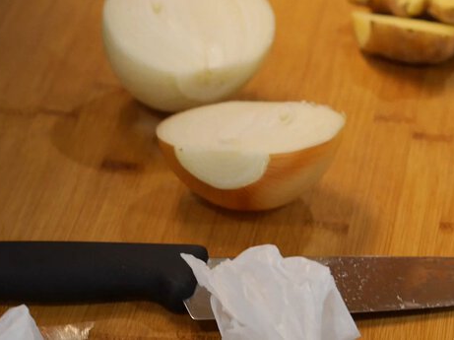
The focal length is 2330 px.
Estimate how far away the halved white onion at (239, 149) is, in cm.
106.9
